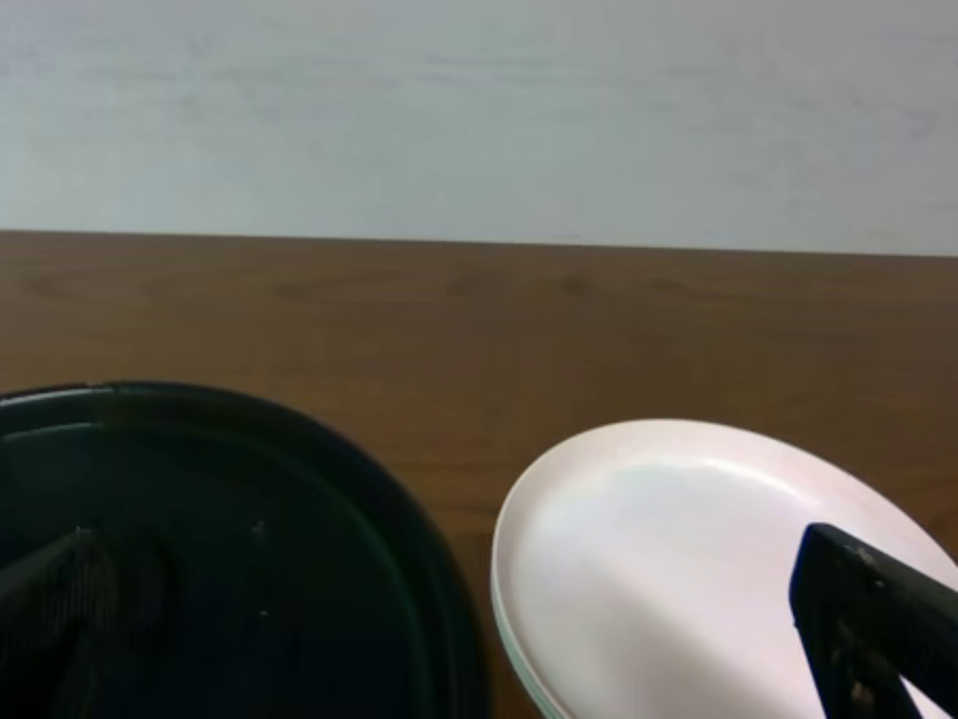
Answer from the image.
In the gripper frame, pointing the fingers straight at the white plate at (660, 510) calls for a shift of 10.4 cm right and 14.1 cm down.
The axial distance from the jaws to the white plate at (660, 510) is 19.2 cm.
